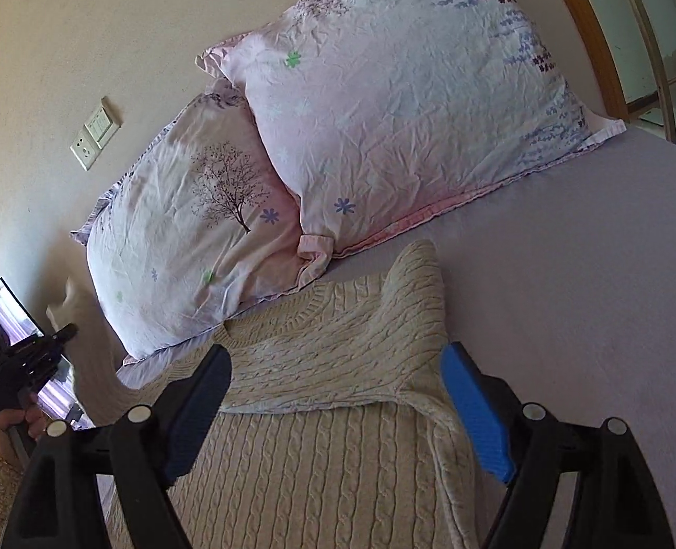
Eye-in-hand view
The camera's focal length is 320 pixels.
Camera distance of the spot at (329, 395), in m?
I'd estimate 0.262 m.
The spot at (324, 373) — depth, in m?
Close to 0.287 m.
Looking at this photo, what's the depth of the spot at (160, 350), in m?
It's about 0.597 m away.
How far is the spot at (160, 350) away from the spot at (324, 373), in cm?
Around 48.3 cm.
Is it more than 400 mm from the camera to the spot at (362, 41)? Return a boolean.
False
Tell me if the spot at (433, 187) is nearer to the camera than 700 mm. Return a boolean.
True
